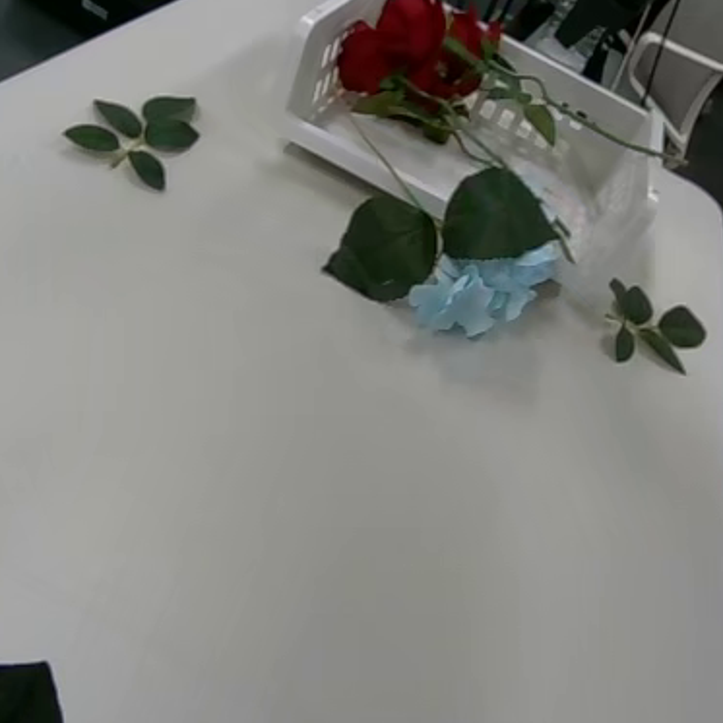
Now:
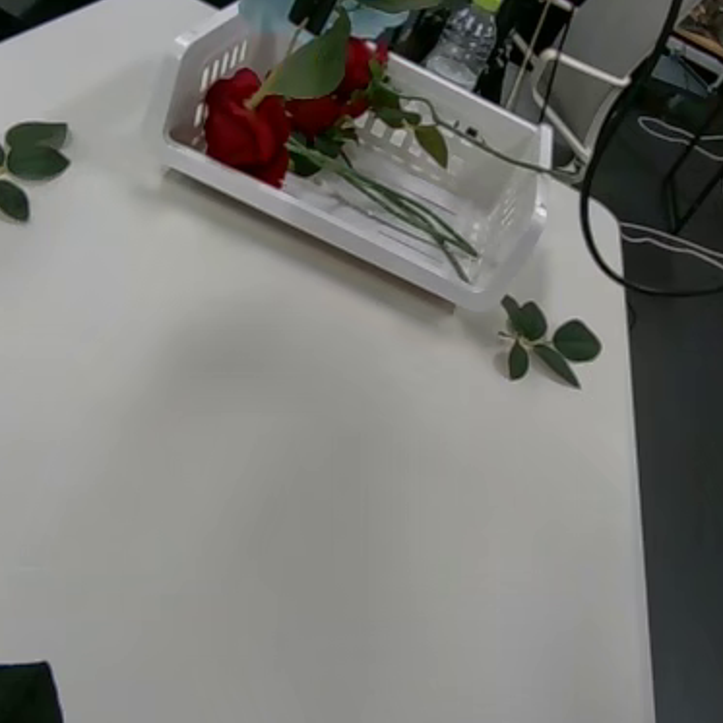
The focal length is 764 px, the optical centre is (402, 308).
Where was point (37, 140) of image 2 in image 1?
[170, 114]
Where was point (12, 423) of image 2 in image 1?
[157, 377]
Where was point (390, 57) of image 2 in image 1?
[501, 37]
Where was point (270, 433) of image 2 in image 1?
[389, 400]
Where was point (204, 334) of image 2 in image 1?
[326, 303]
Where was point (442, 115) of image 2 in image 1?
[553, 95]
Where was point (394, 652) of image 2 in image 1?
[508, 614]
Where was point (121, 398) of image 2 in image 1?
[252, 359]
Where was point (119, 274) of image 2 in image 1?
[247, 242]
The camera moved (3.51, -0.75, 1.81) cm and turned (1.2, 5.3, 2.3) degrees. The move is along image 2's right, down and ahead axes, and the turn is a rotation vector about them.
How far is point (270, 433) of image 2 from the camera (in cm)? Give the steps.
In image 1: (389, 400)
Lens distortion: small
With the camera's turn undone = (389, 400) rotated by (-1.2, -5.3, -2.3) degrees = (322, 419)
Parallax in x = 322 - 270 = 52 px
Pixels from centre = 322 - 402 = -80 px
Depth = (focal length · move right - pixels from centre · move ahead) / parallax = (764 · 3.51 - (-80) · 1.81) / 52 = (2681.64 - (-144.8)) / 52 = 2826.44 / 52 = 54.4 cm
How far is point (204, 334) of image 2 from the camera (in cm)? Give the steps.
In image 1: (326, 303)
Lens distortion: small
With the camera's turn undone = (326, 303) rotated by (-1.2, -5.3, -2.3) degrees = (254, 324)
Parallax in x = 254 - 204 = 50 px
Pixels from centre = 254 - 402 = -148 px
Depth = (focal length · move right - pixels from centre · move ahead) / parallax = (764 · 3.51 - (-148) · 1.81) / 50 = (2681.64 - (-267.88)) / 50 = 2949.52 / 50 = 59.0 cm
